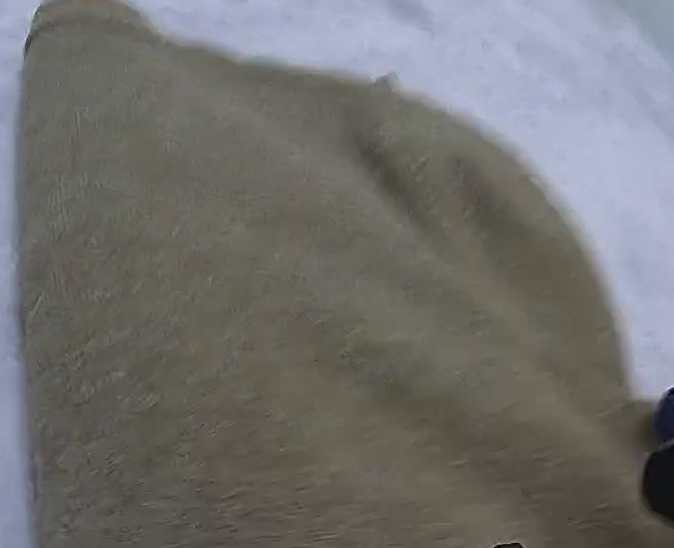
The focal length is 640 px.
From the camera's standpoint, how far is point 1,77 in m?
0.220

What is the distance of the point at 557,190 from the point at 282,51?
0.554 ft

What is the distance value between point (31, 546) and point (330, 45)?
0.926 feet

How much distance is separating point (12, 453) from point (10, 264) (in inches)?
2.44

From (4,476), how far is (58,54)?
13.5cm

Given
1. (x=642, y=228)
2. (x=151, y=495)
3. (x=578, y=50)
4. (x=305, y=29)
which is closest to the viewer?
(x=151, y=495)

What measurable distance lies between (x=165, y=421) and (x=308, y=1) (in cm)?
29.0

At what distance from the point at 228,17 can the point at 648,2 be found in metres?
1.572

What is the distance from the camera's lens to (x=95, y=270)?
137 millimetres

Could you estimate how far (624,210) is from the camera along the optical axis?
1.255 ft

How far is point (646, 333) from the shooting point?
1.019 feet

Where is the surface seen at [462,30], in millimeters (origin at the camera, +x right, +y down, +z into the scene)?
(91, -167, 412)

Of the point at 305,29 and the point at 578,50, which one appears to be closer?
the point at 305,29

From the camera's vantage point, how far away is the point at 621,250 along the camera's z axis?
34.9 cm

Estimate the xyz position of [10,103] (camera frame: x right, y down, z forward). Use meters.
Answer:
(-0.120, -0.069, 0.214)

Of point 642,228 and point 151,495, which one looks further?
point 642,228

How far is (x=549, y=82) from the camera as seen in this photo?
0.436 m

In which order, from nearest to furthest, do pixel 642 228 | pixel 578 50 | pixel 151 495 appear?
pixel 151 495
pixel 642 228
pixel 578 50

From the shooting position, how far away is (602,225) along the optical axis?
353 millimetres

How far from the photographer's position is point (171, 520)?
0.125 m

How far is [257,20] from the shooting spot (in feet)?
1.041

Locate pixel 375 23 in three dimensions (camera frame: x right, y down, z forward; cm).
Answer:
(2.8, -15.1, 36.4)
